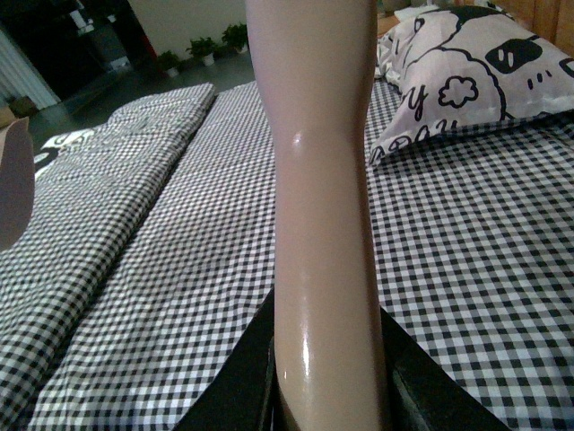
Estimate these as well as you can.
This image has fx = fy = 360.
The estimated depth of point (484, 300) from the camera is 0.476 m.
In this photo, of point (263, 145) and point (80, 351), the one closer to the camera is point (80, 351).
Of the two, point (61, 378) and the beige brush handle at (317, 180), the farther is point (61, 378).
